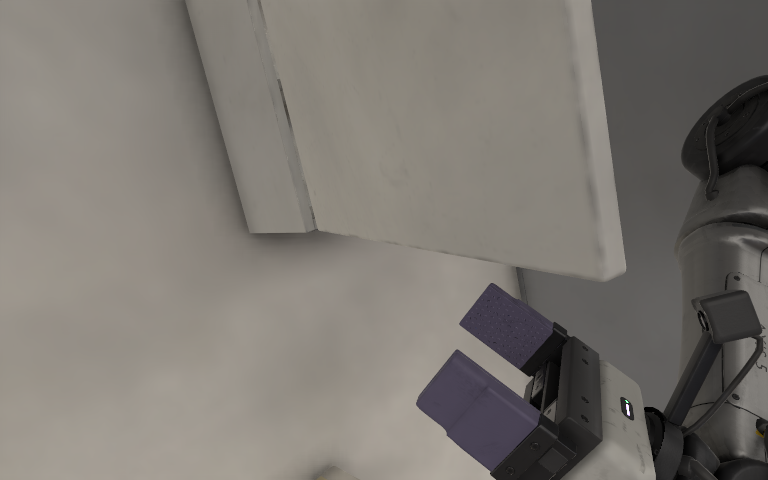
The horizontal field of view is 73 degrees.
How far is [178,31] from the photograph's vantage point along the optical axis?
59.0 cm

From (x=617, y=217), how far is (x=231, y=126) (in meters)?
0.487

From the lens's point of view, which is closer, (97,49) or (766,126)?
(766,126)

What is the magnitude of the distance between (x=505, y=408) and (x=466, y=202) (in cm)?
11.0

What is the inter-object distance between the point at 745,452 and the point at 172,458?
55.0 centimetres

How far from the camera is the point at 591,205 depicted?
0.696ft

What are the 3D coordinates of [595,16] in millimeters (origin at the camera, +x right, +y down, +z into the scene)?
(319, -338, 780)

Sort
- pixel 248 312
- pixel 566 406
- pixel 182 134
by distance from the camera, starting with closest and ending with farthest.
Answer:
1. pixel 566 406
2. pixel 182 134
3. pixel 248 312

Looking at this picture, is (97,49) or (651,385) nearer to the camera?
(97,49)

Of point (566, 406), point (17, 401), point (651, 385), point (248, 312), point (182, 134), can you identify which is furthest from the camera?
point (651, 385)

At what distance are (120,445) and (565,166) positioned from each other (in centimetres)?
55.0

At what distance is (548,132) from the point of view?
0.221 metres

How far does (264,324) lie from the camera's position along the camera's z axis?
26.13 inches

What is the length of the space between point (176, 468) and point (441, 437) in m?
0.455

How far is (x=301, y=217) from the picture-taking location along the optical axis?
548mm

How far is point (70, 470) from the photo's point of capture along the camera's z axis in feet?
1.709

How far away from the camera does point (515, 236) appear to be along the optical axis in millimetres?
259

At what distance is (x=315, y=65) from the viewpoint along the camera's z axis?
1.372 feet

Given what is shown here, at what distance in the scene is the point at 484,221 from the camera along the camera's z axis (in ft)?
0.914

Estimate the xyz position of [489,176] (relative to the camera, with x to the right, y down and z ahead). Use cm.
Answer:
(5.4, -3.2, 26.4)

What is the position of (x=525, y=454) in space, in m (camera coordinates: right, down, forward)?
(0.069, 0.104, 0.251)

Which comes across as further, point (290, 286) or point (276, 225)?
point (290, 286)

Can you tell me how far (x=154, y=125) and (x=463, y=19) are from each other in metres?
0.439
